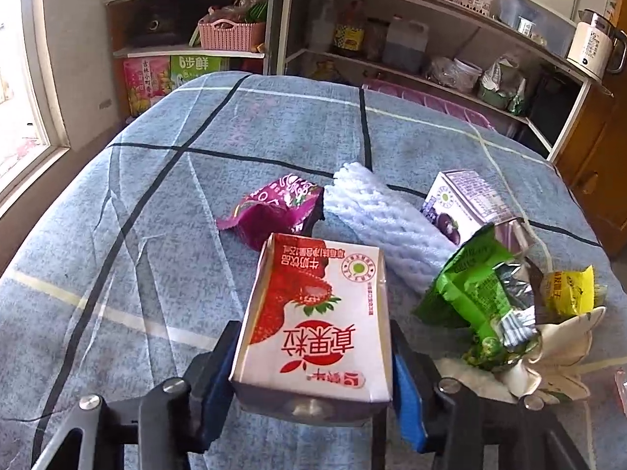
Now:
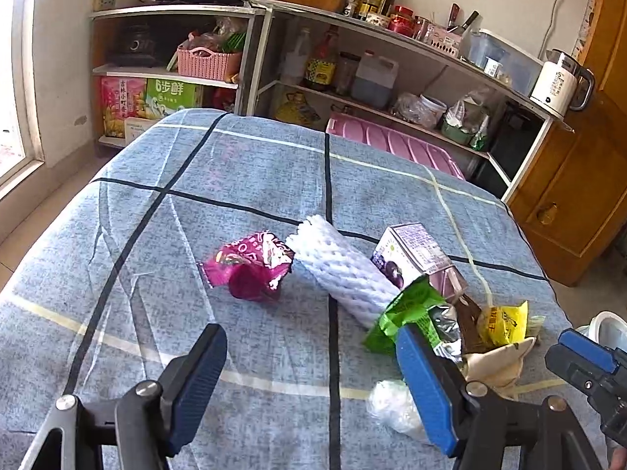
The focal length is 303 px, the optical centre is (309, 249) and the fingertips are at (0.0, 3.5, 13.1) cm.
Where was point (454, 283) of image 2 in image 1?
[520, 239]
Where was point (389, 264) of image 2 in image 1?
[442, 217]
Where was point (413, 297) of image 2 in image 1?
[476, 253]
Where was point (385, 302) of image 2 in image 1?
[441, 260]
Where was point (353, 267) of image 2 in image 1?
[401, 218]
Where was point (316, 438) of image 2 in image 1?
[356, 433]
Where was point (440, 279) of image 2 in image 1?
[504, 234]
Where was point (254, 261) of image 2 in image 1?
[276, 207]
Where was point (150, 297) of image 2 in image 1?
[160, 262]
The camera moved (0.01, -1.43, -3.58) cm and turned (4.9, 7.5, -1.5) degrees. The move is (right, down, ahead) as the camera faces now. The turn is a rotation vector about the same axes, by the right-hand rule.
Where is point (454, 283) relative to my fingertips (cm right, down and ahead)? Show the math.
In image 1: (520, 239)
Lens distortion: too large to triangulate
Depth: about 19.4 cm
Right of the camera: about 10.1 cm
Down from the camera: about 2.4 cm
Offset = (right, down, depth) - fingertips = (10.1, 2.4, 19.4) - (0.0, 3.5, 13.1) = (10.1, -1.1, 6.3) cm
If I closed now, would that point be between the fingertips? no
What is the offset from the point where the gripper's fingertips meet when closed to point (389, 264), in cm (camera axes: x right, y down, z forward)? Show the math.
In image 1: (442, 217)
Lens distortion: too large to triangulate
Depth: about 22.7 cm
Right of the camera = (x - centre x) * depth / focal length = (389 - 309) * 22.7 / 303 = 6.0 cm
Down from the camera = (y - centre y) * depth / focal length = (264 - 249) * 22.7 / 303 = 1.1 cm
Offset = (right, down, depth) - fingertips = (6.0, 1.1, 22.7) - (0.0, 3.5, 13.1) = (6.0, -2.4, 9.6) cm
If I closed now, would that point be between the fingertips? no
